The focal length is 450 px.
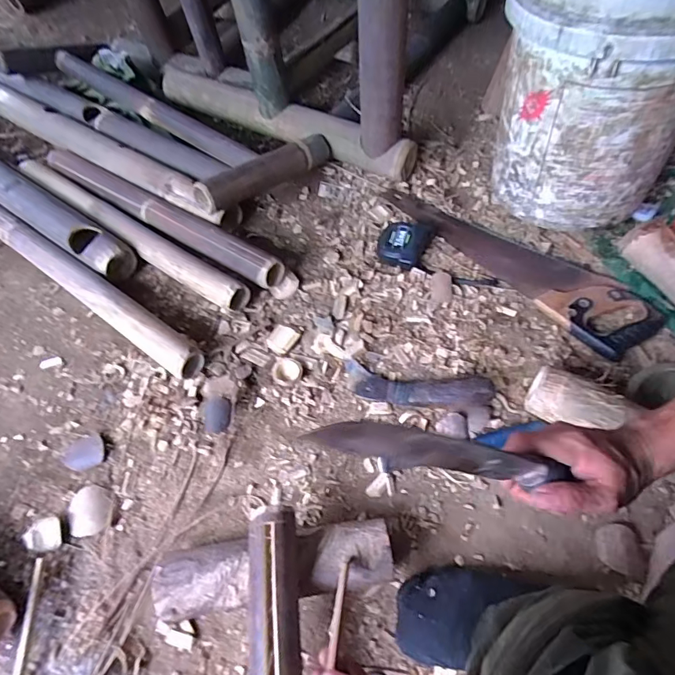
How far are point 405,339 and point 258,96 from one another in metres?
0.59

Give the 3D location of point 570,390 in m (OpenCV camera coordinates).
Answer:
(0.297, 0.068, 0.573)

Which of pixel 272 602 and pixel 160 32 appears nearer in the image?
pixel 272 602

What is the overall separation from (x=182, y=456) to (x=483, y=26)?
126.9 centimetres

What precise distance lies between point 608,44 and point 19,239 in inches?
38.07

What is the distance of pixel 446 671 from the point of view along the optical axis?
1.596 feet

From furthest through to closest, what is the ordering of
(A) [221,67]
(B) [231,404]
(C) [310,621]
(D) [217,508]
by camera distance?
(A) [221,67] → (B) [231,404] → (D) [217,508] → (C) [310,621]

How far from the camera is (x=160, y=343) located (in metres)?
0.67

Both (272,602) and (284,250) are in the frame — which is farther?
(284,250)

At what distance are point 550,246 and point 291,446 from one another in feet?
1.82

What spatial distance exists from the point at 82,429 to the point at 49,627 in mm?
253

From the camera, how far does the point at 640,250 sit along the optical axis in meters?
0.70

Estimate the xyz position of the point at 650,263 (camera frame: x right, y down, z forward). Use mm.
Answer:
(486, -114, 699)

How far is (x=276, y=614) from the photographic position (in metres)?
0.46

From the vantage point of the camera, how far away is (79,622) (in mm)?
539

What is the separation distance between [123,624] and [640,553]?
620mm

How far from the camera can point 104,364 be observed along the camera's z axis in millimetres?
723

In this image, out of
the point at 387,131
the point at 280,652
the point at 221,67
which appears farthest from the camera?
the point at 221,67

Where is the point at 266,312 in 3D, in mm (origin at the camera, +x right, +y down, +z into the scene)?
(-120, -42, 760)

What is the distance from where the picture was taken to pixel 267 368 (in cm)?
69.4

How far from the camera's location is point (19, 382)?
0.72 meters

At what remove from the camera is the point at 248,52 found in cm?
82.3

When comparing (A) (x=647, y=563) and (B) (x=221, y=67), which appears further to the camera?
(B) (x=221, y=67)
